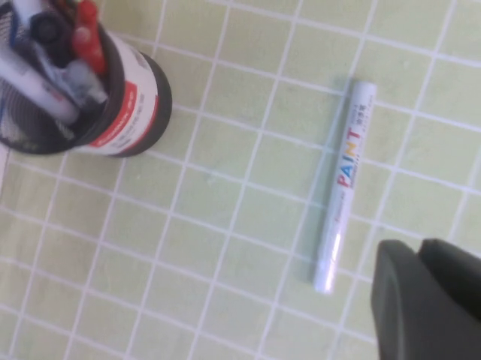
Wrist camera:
Query: The white paint pen seen at x=363, y=97 is how far from the camera? Tell me briefly.
Result: The white paint pen seen at x=363, y=97 has a depth from the camera of 31.2 cm.
Query: the white paint pen seen at x=363, y=97 how wide
Tell me briefly.
Result: In reality, the white paint pen seen at x=363, y=97 is 1.5 cm wide.
Query: Next: overall length of the white paint pen seen at x=363, y=97. Tell me briefly.
Result: The maximum extent of the white paint pen seen at x=363, y=97 is roughly 14.8 cm.
